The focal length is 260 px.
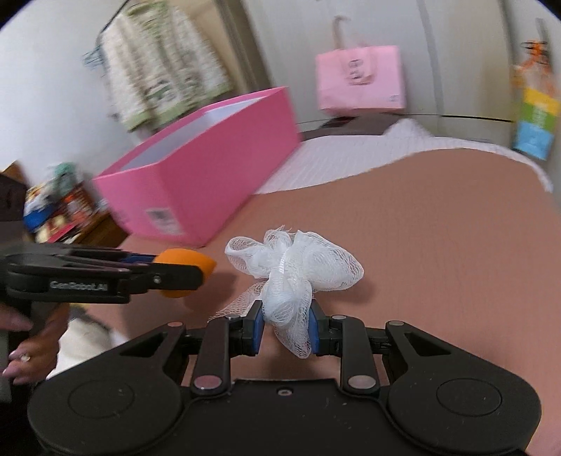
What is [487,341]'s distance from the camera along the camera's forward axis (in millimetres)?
105

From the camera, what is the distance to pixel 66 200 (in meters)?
0.920

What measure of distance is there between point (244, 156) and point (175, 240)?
0.128 m

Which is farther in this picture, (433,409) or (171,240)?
(171,240)

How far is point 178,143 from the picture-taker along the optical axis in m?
0.415

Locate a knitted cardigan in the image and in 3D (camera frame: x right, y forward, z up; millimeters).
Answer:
[165, 70], at (-491, 814, 720)

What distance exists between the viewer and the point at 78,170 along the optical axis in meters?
1.013

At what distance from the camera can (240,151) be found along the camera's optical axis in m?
0.291

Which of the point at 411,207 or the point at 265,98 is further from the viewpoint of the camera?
the point at 265,98

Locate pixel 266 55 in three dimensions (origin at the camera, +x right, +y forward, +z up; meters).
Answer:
(-0.076, 0.852, 0.769)

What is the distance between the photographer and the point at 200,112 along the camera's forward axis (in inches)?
17.48

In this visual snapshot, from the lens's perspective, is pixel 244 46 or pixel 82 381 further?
pixel 244 46

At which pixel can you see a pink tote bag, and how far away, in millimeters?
(361, 81), 712 millimeters

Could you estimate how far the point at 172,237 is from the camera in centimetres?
27.5

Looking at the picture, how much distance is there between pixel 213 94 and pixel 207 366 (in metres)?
1.212

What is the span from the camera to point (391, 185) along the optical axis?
0.773 feet

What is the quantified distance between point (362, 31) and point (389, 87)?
247 mm

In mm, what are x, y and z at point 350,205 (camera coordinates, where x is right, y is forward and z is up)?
(61, 236, 38)

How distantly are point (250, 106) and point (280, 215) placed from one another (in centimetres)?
15.1
